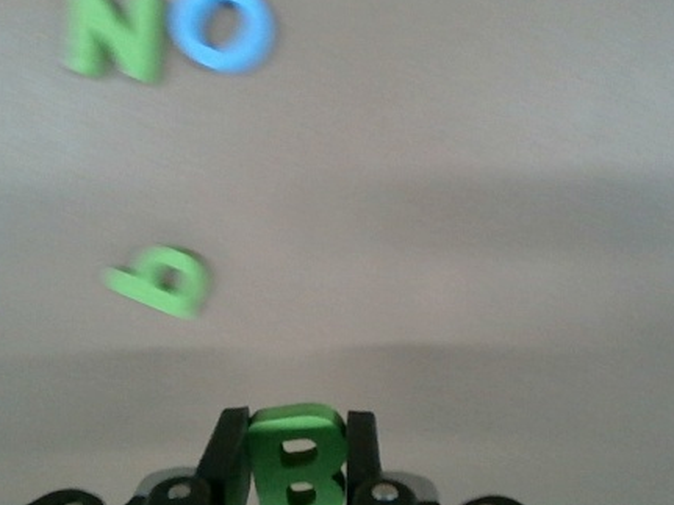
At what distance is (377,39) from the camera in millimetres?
223

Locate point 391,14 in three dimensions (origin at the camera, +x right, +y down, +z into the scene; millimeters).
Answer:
(20, -88, 221)

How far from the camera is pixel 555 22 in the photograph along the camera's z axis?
22.4 cm

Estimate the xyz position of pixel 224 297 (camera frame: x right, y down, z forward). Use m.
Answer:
(-0.044, 0.017, 0.235)

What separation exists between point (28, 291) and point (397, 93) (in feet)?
0.53

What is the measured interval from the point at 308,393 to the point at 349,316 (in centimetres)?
3.5

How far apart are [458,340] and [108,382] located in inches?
5.46

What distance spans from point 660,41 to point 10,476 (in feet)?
1.00

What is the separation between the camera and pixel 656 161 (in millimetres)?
233

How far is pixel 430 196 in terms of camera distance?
23.2 cm

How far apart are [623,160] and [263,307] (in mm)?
150

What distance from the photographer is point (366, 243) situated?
0.23 meters

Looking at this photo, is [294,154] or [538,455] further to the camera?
[538,455]

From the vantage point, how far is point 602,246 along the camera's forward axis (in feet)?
0.78

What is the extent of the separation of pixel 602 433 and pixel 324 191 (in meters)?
0.15

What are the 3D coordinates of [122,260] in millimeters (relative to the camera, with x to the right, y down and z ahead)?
(-82, 3, 232)

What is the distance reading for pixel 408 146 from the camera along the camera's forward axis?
229 mm

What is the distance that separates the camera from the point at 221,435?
14.5cm

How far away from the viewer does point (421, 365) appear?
24.2 cm

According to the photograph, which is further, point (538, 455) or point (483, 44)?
point (538, 455)
